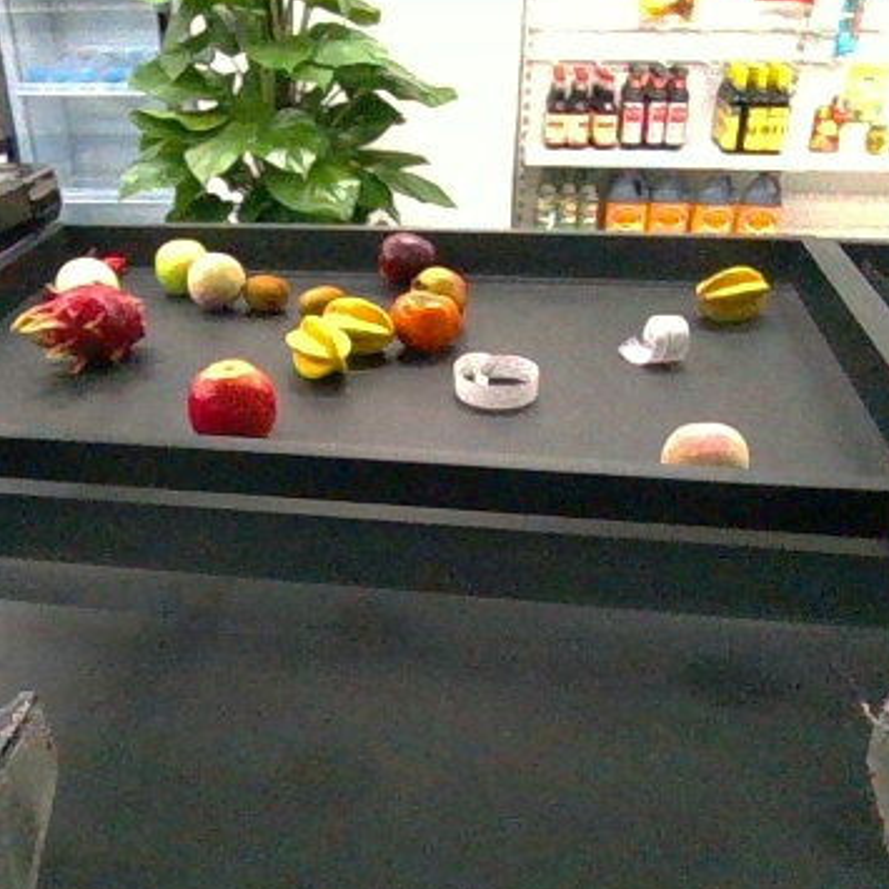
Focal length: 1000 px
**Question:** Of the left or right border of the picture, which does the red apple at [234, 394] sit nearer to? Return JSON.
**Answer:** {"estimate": "left"}

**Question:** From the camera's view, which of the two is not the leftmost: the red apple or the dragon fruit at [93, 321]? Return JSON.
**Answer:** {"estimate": "the red apple"}

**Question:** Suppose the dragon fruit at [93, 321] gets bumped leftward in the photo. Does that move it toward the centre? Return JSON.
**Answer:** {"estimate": "no"}

